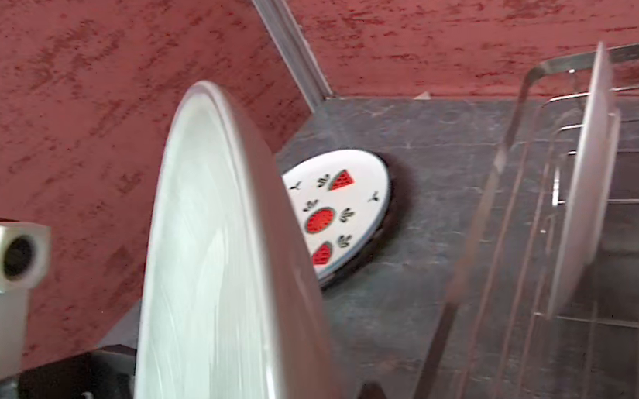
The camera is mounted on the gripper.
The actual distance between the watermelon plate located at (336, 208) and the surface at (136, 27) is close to 38.1 centimetres.
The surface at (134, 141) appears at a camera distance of 74.7 centimetres.
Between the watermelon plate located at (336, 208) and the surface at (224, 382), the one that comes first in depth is the surface at (224, 382).
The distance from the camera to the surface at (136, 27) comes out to 72.2 centimetres.
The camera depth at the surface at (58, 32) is 65.8 centimetres.
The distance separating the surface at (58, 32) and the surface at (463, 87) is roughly 55.0 centimetres.
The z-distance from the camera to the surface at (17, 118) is 64.5 centimetres.
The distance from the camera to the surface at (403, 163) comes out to 65.6 centimetres.
